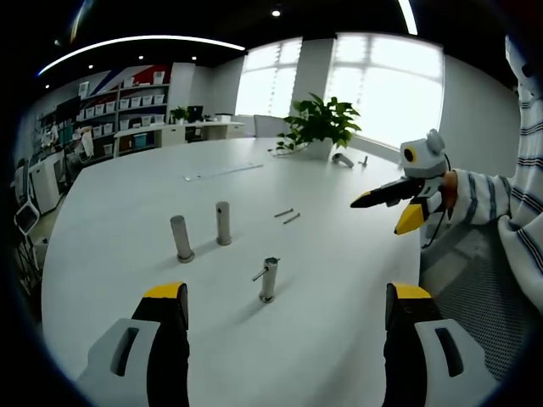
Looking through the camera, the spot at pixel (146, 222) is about twenty-six centimetres away.
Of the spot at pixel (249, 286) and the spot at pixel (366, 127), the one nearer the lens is the spot at pixel (249, 286).
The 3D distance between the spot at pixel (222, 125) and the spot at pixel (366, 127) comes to two hundred forty-seven centimetres.
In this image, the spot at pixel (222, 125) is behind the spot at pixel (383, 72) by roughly one hundred twenty-eight centimetres.
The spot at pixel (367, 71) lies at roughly one hundred eighty-three centimetres from the camera.
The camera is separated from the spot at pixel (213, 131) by three hundred seventeen centimetres.
